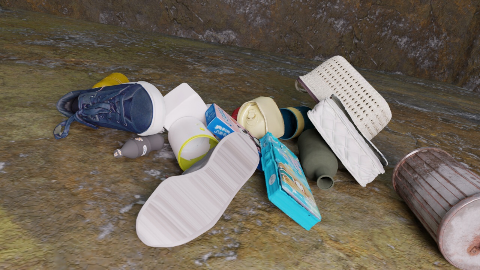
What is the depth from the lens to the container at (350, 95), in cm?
89.0
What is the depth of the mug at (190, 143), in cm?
66.2
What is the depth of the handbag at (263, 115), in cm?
82.5
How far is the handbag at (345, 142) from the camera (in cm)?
71.8
